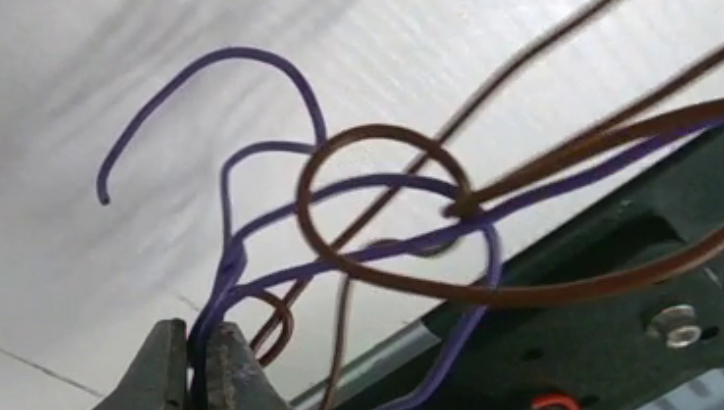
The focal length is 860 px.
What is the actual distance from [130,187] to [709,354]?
19.1 centimetres

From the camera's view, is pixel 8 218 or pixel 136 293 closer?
pixel 8 218

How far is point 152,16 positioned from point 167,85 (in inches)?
0.62

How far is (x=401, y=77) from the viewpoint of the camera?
179mm

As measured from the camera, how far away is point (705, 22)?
0.633ft

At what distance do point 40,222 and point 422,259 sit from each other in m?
0.096

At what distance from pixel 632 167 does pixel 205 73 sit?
11.3cm

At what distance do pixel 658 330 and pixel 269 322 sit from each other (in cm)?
11.3

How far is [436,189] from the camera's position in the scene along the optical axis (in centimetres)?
20.5

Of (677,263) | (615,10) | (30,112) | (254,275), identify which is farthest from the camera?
(677,263)

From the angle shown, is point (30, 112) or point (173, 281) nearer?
point (30, 112)

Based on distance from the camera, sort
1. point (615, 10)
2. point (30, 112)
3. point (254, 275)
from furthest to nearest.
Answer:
point (254, 275)
point (615, 10)
point (30, 112)

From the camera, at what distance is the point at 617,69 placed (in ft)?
0.639

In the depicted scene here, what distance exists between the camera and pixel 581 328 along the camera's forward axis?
0.251 m

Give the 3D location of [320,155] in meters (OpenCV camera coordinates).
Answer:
(-0.010, -0.010, 0.186)

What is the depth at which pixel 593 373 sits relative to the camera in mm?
269

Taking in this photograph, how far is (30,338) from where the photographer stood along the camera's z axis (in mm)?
202

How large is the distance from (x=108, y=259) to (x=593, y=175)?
109mm

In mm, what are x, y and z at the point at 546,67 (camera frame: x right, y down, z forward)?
(37, -29, 189)

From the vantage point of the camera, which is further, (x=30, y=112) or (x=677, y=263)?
(x=677, y=263)

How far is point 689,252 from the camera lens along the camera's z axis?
0.765 feet

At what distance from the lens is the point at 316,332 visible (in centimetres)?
23.2

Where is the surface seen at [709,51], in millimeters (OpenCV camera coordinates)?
(73, -33, 199)
